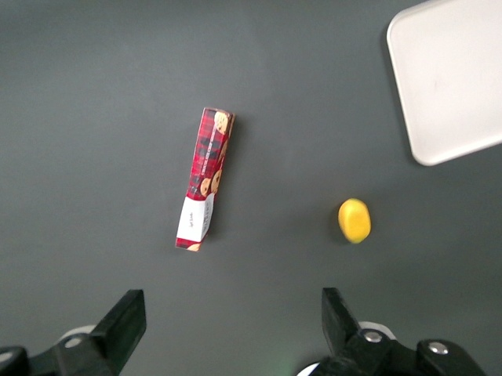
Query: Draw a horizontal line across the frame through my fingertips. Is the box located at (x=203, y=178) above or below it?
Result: above
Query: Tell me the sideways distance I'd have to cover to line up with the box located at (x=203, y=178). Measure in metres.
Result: left: 0.064 metres
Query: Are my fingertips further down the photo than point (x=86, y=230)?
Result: yes
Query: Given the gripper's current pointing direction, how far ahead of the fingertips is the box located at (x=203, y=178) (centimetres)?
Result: 32.4 centimetres
